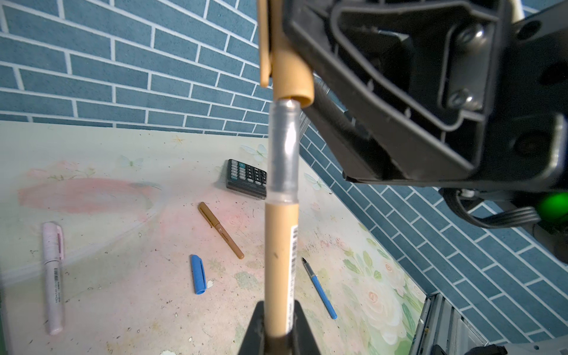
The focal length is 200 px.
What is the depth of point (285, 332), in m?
0.071
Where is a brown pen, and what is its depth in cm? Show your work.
Location: (202, 207)
Endpoints: (199, 203), (242, 258)
Apparent size = sqrt((242 - 199)**2 + (258 - 203)**2) = 70 px
True size ~ 13.8 cm
Depth = focal length * true size / apparent size = 200 * 13.8 / 70 = 39.4 cm
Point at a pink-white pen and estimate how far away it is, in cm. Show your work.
Location: (50, 228)
Endpoints: (51, 222), (58, 333)
Apparent size = sqrt((58 - 51)**2 + (333 - 222)**2) = 111 px
True size ~ 13.8 cm
Depth = focal length * true size / apparent size = 200 * 13.8 / 111 = 24.9 cm
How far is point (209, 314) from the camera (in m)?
0.296
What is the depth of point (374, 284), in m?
0.510
